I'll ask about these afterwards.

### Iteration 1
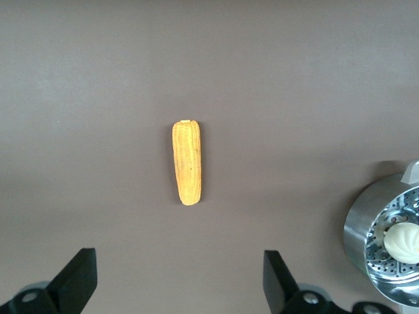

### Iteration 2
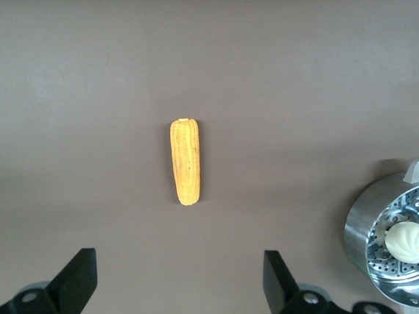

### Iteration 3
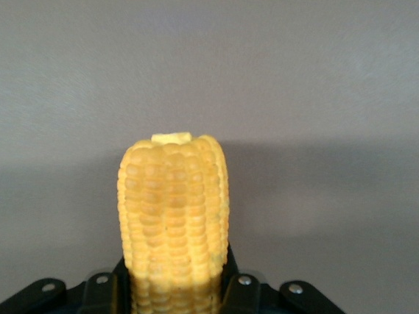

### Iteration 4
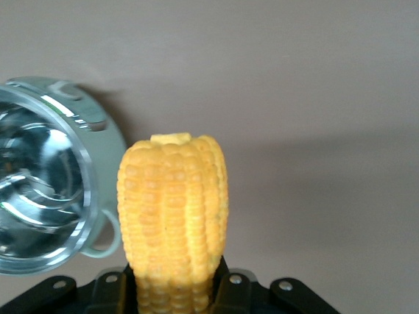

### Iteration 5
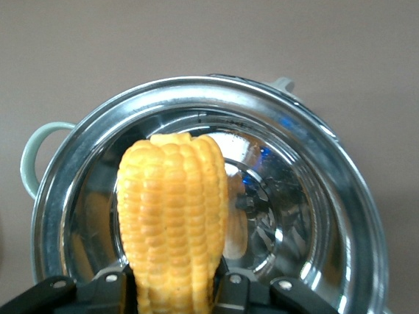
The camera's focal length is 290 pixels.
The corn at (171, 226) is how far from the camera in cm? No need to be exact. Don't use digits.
Eleven centimetres
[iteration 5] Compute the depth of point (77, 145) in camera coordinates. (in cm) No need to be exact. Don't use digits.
Twenty centimetres
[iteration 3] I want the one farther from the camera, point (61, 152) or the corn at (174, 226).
Point (61, 152)
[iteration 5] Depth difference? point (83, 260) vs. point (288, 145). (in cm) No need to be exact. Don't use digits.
Three centimetres
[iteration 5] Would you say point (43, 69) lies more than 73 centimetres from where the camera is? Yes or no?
No
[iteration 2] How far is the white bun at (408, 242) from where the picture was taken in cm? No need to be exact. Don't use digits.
Fifty-four centimetres
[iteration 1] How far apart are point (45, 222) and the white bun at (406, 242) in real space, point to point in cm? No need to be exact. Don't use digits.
Seventy centimetres
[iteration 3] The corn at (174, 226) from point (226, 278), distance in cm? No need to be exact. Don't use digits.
Three centimetres
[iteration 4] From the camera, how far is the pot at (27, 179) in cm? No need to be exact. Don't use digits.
Forty-one centimetres
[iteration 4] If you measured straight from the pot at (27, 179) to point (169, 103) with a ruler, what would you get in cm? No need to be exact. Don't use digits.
Twenty-four centimetres
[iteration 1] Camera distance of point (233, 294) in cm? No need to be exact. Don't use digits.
Sixty centimetres
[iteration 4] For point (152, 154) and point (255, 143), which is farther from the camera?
Point (255, 143)
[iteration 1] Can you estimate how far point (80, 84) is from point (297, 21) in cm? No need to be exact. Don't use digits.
Forty-one centimetres
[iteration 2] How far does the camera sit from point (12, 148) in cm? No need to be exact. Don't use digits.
Fifty-two centimetres
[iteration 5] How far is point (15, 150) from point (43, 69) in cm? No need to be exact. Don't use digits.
Eleven centimetres
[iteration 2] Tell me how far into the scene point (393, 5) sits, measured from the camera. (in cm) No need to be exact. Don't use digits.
Fifty centimetres
